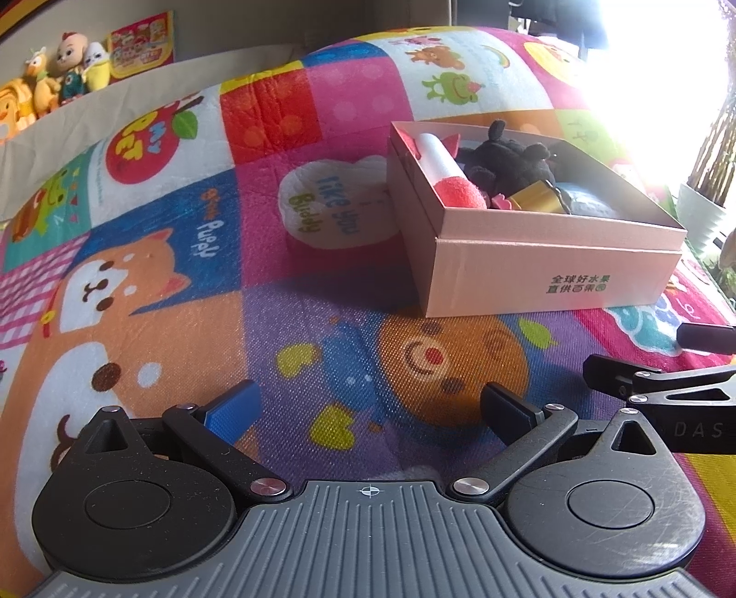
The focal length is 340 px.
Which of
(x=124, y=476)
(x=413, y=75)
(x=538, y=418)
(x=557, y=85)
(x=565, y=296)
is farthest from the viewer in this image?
(x=557, y=85)

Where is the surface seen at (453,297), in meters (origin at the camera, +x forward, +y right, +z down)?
(0.186, 0.046, -0.003)

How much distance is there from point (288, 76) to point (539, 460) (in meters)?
0.400

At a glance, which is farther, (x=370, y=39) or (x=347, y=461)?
(x=370, y=39)

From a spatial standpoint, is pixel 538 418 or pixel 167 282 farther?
pixel 167 282

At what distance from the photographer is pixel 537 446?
0.072 metres

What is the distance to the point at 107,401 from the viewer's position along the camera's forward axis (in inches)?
5.72

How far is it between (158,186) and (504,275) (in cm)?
36.2

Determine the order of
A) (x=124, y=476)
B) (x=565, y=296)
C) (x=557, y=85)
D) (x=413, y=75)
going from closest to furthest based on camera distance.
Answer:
(x=124, y=476) → (x=565, y=296) → (x=413, y=75) → (x=557, y=85)

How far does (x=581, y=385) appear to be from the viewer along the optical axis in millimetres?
159

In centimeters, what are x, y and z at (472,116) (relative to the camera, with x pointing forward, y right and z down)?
(34.5, 12.0, -21.7)

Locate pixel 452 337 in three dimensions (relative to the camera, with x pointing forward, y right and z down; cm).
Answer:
(18.6, 4.6, 1.9)

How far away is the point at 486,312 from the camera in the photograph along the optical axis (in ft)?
0.641

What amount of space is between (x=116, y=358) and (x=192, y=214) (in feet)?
0.629

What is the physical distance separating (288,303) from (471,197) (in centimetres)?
12.5

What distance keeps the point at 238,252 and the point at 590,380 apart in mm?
255

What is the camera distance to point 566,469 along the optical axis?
2.24 inches

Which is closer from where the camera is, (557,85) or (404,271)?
(404,271)

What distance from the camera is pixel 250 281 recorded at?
8.88 inches

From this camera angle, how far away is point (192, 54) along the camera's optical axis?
79.1cm

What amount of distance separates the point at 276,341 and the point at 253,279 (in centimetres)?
6.4

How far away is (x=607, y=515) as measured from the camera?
4.1 cm

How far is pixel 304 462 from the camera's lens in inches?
5.17
